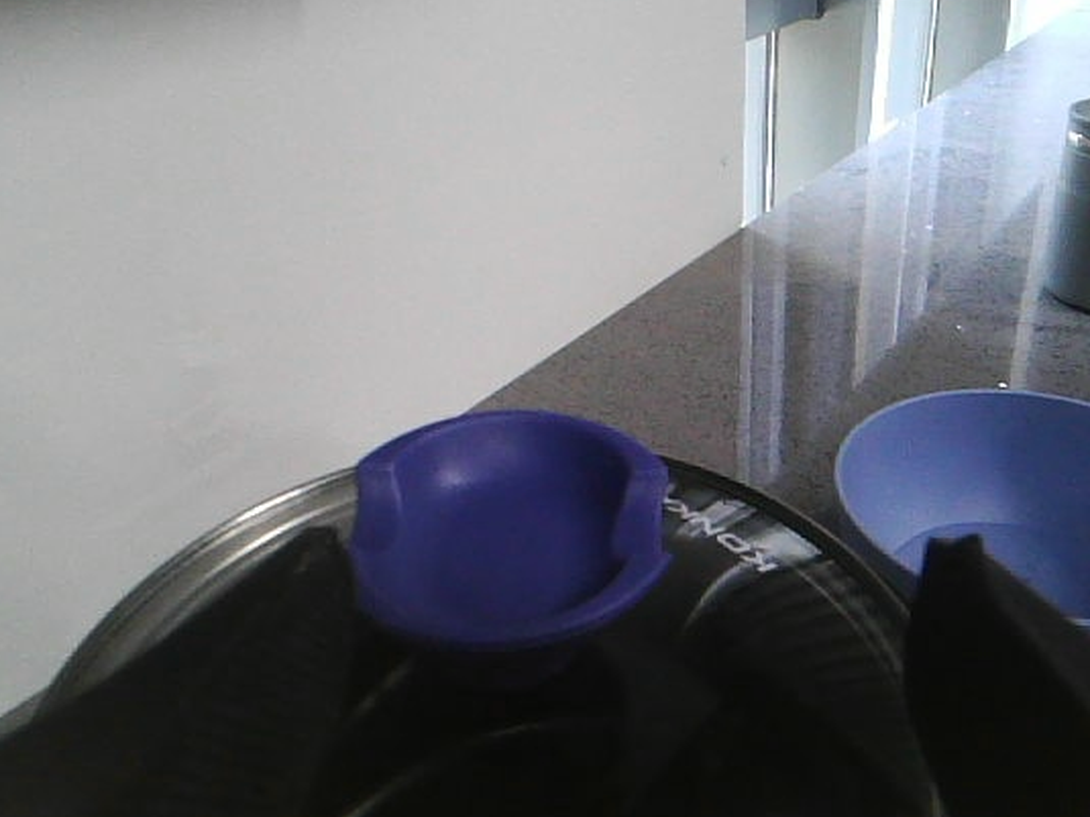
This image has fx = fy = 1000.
Quick check: width of the bowl at (506, 532)? -> Best guess: 2.1in.
What's the distance from my viewpoint to the bowl at (506, 532)? -> I'd estimate 7.1in.
